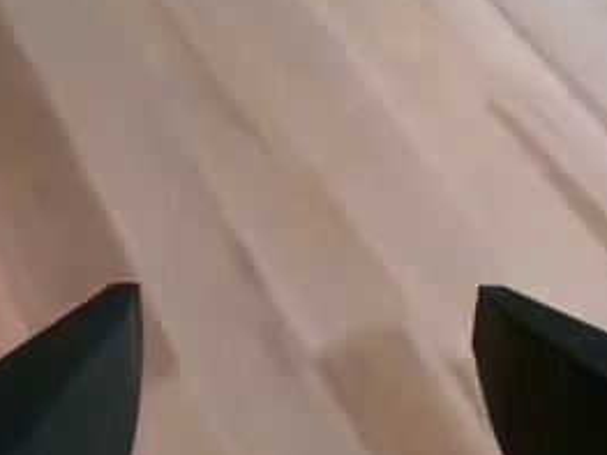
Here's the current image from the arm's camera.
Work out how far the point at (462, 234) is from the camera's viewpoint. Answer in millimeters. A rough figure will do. About 313 millimeters.
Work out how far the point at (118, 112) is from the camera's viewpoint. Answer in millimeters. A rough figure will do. About 319 millimeters.
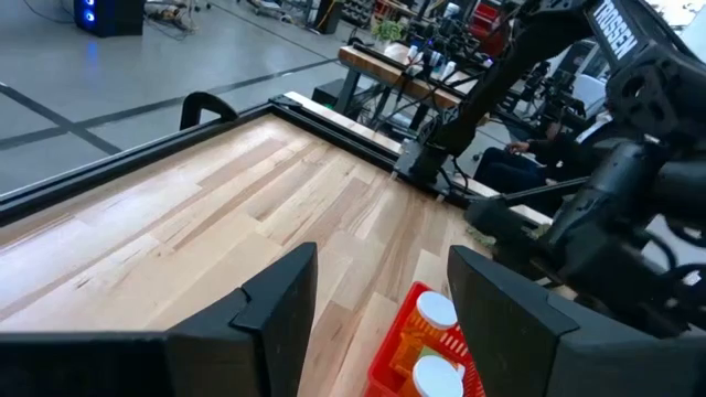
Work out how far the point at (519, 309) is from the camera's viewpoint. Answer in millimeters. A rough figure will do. About 70 millimeters.
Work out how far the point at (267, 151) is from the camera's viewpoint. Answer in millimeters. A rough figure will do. About 654 millimeters.
